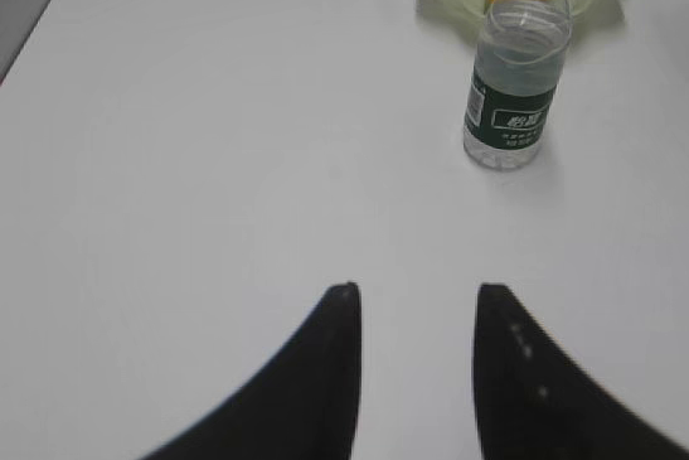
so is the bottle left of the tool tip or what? nope
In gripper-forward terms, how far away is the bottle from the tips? 0.276 metres
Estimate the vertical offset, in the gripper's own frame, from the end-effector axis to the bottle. 0.012 metres up
